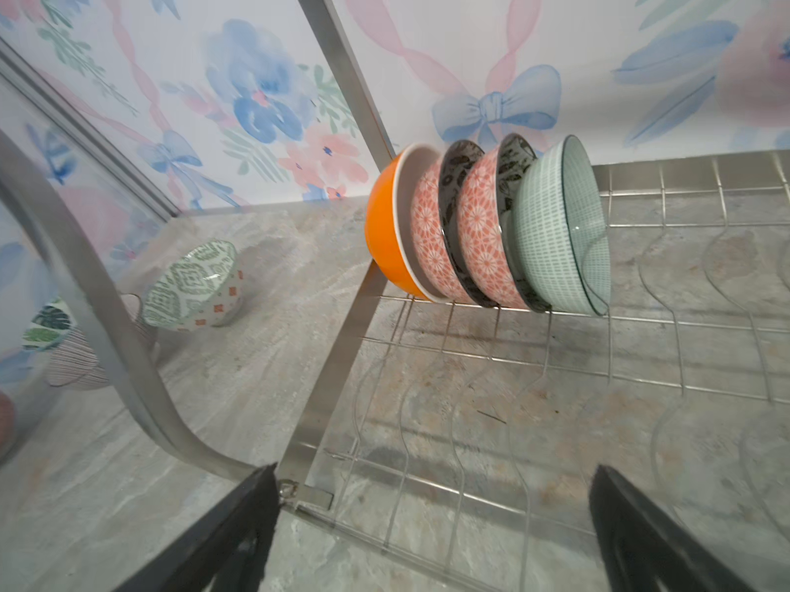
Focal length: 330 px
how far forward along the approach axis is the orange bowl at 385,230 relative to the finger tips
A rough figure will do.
Around 16 cm.
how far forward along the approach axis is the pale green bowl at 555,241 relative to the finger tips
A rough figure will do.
Around 11 cm.
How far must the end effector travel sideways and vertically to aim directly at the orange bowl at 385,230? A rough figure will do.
Left 3 cm, up 2 cm.
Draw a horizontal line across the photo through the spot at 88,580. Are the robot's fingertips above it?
Yes.
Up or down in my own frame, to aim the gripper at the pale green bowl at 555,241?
Up.
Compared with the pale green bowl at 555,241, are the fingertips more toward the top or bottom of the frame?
Bottom.
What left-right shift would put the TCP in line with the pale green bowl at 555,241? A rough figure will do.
Right 7 cm.
